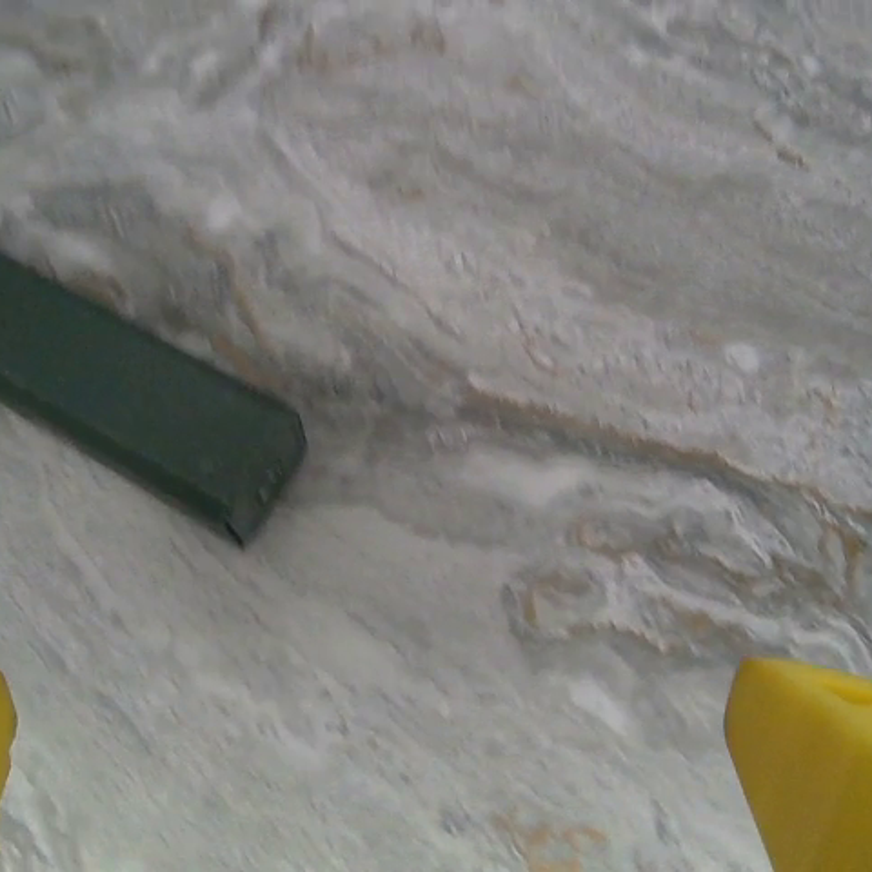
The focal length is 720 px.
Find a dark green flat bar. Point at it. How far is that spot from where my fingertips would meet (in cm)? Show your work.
Where the fingertips would meet: at (365, 705), depth ≈ 9.3 cm
Dark green flat bar: at (68, 364), depth ≈ 19.1 cm
Forward = object depth − fingertip depth = 19.1 − 9.3 = 9.8 cm
Right of the fingertips ≈ -7.9 cm
Down from the fingertips ≈ -5.5 cm
Straight-line distance = √(forward² + right² + down²) = √(9.8² + (-7.9)² + (-5.5)²) = 13.7 cm
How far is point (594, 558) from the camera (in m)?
0.20
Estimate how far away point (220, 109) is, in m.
0.26
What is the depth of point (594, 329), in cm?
22.6
